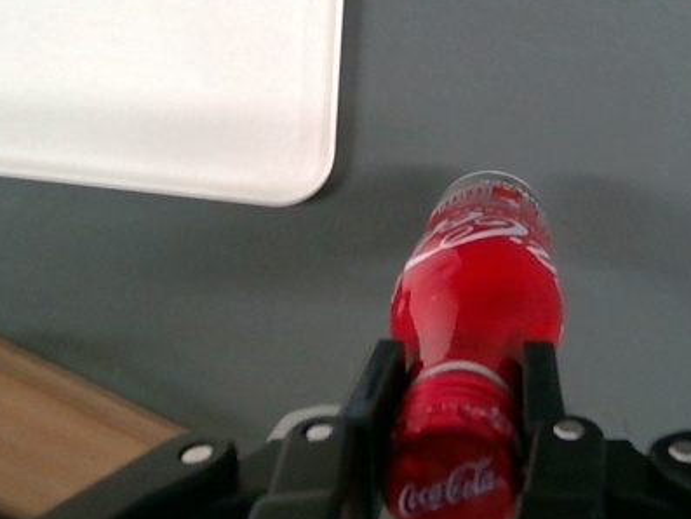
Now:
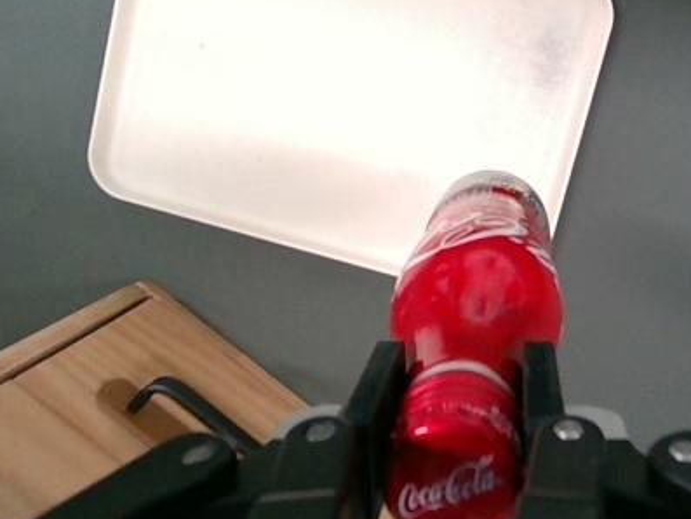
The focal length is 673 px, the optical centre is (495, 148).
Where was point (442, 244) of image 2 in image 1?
moved
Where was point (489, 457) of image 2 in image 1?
moved
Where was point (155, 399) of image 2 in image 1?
out of view
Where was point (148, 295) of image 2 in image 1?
out of view
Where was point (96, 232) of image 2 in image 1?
out of view
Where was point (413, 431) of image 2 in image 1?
moved
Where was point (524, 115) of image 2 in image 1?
out of view
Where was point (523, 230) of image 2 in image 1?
moved
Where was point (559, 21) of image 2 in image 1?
out of view
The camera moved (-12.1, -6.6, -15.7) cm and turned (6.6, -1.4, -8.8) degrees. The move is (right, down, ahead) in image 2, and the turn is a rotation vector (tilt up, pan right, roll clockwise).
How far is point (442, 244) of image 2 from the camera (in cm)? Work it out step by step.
Match in image 1: it moved, so can't triangulate
Depth ≈ 19.8 cm
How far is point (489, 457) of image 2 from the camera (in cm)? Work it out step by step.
Match in image 1: it moved, so can't triangulate
Depth ≈ 12.1 cm
